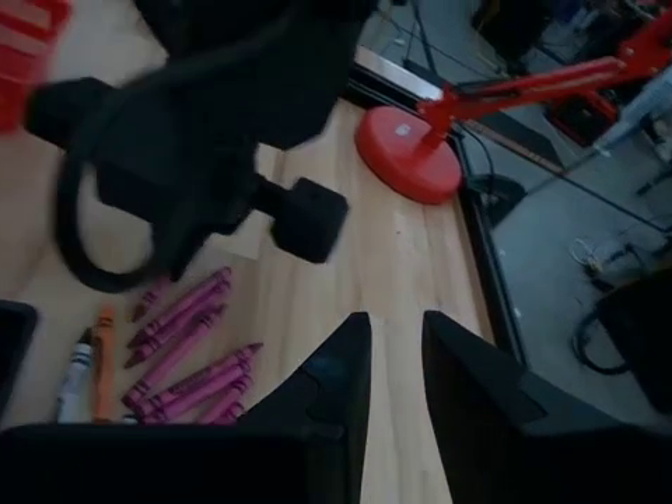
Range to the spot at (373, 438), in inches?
12.6
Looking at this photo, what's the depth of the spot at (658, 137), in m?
4.524
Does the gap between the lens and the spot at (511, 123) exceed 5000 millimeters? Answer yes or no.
No
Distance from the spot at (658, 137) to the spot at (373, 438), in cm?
550.0
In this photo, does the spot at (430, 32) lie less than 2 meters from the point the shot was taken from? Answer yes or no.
No
